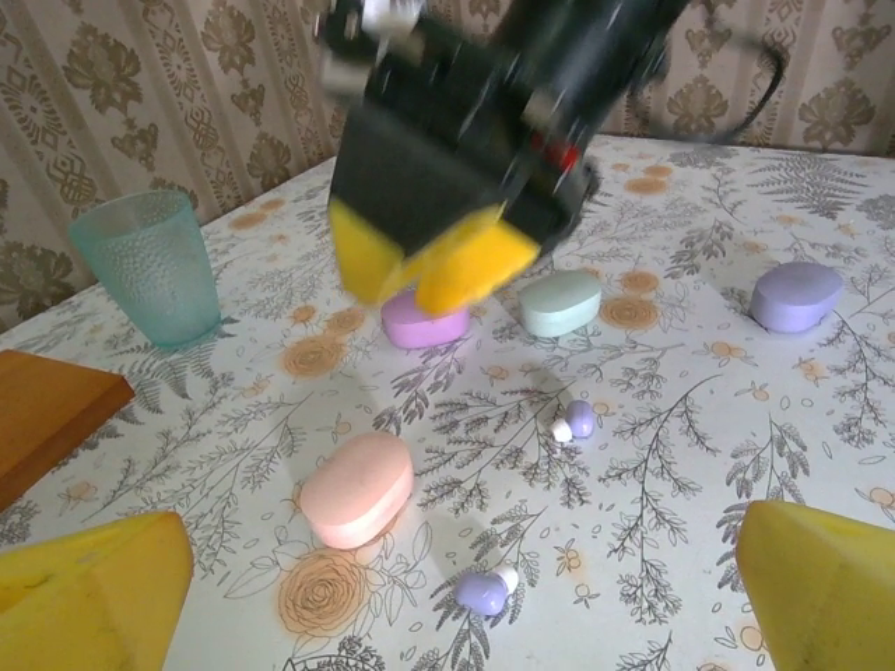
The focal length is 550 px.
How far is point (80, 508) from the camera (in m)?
0.293
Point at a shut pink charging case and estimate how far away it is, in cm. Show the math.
Location: (357, 488)
Edges: (316, 533), (406, 447)
Span in pixels = sqrt((406 - 316)**2 + (533 - 447)**2) = 124 px
Actual span ~ 5.7 cm
Distance from the camera = focal length * actual span / span in pixels = 550 * 5.7 / 124 = 25.3 cm
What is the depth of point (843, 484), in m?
0.254
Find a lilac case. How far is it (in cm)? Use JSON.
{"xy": [795, 295], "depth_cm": 33.1}
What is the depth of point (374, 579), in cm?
24.3
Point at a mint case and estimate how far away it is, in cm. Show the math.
Location: (561, 304)
Edges: (524, 319), (600, 285)
Span in pixels = sqrt((600 - 524)**2 + (319 - 285)**2) = 83 px
Actual span ~ 5.7 cm
Distance from the camera = focal length * actual span / span in pixels = 550 * 5.7 / 83 = 37.8 cm
